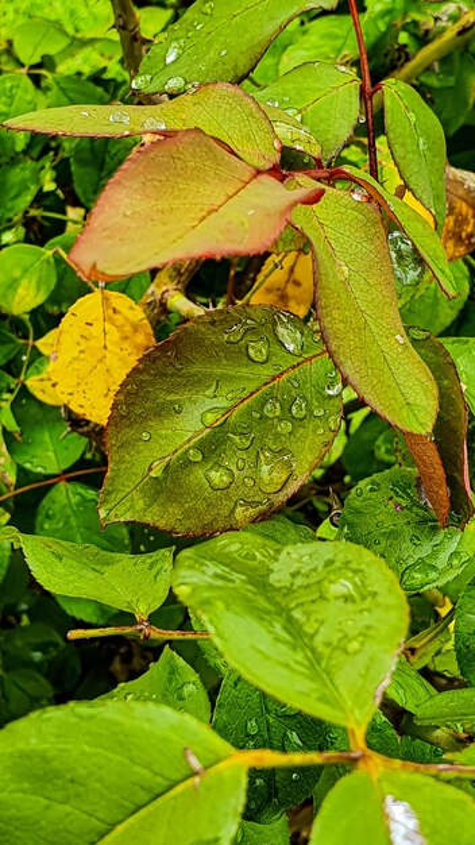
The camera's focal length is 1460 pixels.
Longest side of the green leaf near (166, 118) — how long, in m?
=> It measures roughly 0.044 m.
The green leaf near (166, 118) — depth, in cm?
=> Estimated at 24.5 cm.
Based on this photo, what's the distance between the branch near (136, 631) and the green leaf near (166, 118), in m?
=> It's about 0.094 m.
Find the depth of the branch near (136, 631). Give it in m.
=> About 0.272 m.
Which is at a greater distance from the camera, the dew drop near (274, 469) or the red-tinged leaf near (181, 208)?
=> The dew drop is further away.
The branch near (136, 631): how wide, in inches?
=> Just about 0.1 in.
